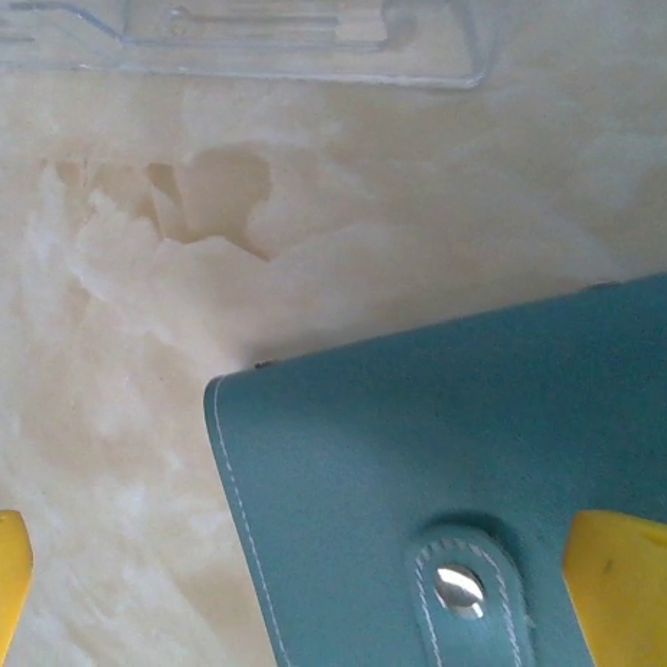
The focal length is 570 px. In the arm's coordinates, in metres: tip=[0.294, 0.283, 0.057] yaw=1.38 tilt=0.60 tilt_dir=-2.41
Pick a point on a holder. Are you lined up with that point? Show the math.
Holder: pixel (483, 451)
Going straight down, the gripper lands at: (364, 482)
Gap right in the picture ≈ 0.024 m
Gap up in the picture ≈ 0.010 m
Picture right, in the arm's axes = (cos(yaw), sin(yaw)) = (cos(1.38), sin(1.38)) = (0.190, 0.982)
Picture up, in the arm's axes = (-sin(yaw), cos(yaw)) = (-0.982, 0.190)
Move = gap right × picture right + gap up × picture up = 0.024 × (0.190, 0.982) + 0.010 × (-0.982, 0.190) = (-0.005, 0.025) m
Goal = tip + move = (0.294, 0.283) + (-0.005, 0.025) = (0.289, 0.308) m
Length of the move = √((-0.005)² + 0.025²) = 0.025 m
Lined up (within 0.02 m)? 0.025 ≥ 0.02, so no
